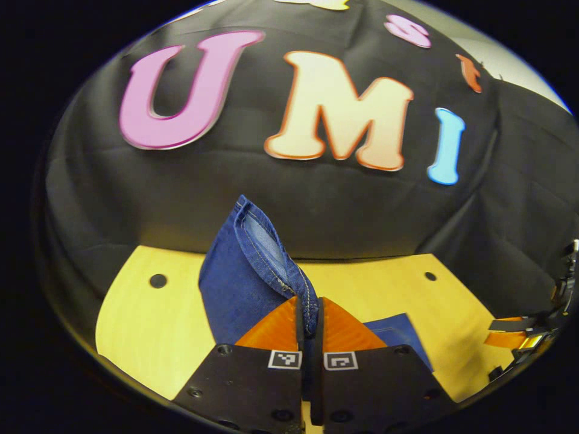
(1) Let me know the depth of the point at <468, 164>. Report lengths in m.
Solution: It's 0.412 m away.
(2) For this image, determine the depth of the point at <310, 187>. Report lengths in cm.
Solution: It's about 41.6 cm away.
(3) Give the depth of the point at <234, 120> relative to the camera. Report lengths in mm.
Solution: It's roughly 319 mm from the lens.
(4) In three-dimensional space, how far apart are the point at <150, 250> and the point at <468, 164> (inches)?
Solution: It's about 42.3 in.
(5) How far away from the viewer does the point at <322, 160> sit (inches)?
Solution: That's 15.2 in.
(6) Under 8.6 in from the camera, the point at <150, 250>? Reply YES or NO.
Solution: NO
